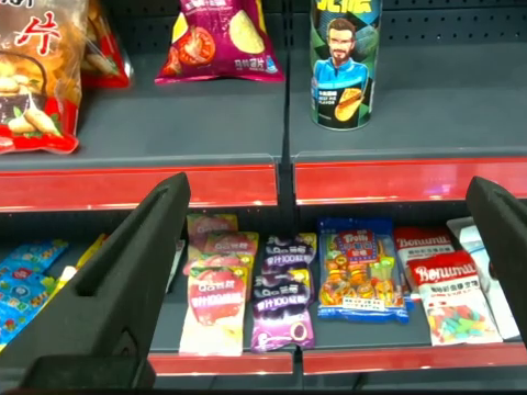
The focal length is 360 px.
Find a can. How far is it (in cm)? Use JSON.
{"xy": [344, 18], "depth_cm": 30.8}
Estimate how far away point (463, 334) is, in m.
0.64
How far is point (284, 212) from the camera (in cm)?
80.1
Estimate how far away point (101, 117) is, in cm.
41.4
